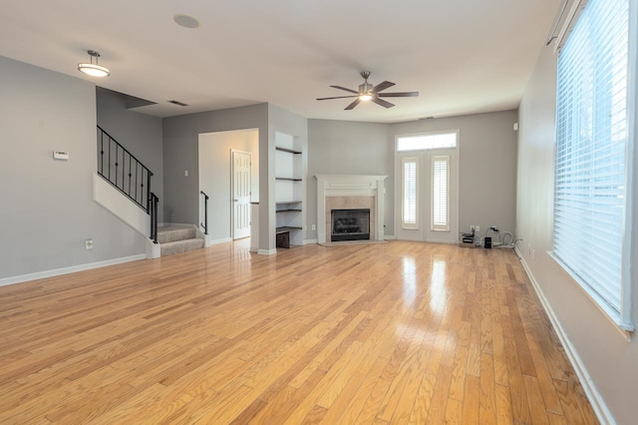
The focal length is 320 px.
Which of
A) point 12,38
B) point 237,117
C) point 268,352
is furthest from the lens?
point 237,117

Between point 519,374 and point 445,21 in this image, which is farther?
point 445,21

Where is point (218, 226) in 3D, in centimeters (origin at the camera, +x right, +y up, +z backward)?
(-236, -34, -759)

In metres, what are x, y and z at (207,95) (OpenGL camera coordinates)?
(-1.94, 2.04, -5.61)

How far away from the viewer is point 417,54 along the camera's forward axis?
400 cm

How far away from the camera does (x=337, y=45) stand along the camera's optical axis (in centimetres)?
371

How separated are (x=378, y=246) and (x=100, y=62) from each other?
5.65 m

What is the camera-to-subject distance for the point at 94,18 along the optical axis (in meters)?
3.14

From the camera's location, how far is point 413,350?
239cm

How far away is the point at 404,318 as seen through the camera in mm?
2994

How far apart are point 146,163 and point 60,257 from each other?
2904 mm

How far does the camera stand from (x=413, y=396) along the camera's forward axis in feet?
6.08

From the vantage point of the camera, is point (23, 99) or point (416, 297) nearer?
point (416, 297)

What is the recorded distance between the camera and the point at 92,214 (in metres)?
5.04

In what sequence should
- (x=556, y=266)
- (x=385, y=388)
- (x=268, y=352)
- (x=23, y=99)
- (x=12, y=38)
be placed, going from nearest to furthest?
1. (x=385, y=388)
2. (x=268, y=352)
3. (x=556, y=266)
4. (x=12, y=38)
5. (x=23, y=99)

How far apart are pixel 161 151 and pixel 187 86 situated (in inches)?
107

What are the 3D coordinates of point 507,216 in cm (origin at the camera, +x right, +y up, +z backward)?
(401, -10, -684)

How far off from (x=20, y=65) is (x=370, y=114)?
574cm

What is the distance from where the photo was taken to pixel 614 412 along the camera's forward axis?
155 centimetres

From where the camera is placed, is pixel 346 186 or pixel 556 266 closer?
pixel 556 266

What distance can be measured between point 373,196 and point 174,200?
4575 millimetres

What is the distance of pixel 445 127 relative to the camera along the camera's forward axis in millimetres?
7344

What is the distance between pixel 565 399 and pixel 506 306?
5.21 feet
